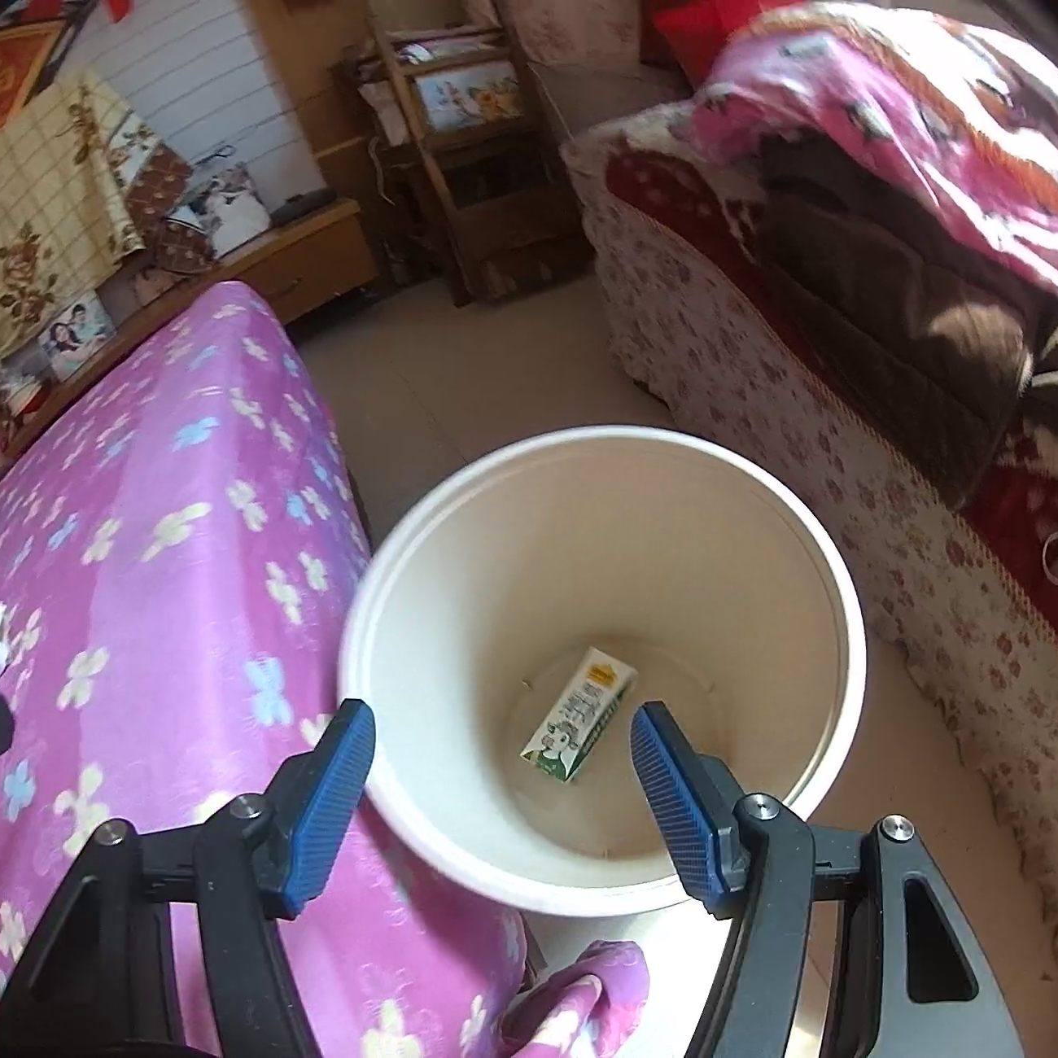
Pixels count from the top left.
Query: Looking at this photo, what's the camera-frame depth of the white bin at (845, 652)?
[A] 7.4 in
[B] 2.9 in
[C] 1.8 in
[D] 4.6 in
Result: A
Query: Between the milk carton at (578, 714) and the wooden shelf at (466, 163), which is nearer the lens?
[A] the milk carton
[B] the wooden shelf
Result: A
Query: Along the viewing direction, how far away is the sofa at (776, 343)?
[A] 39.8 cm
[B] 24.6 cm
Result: A
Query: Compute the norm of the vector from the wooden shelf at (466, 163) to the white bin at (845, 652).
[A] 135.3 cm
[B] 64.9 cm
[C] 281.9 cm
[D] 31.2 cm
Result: A
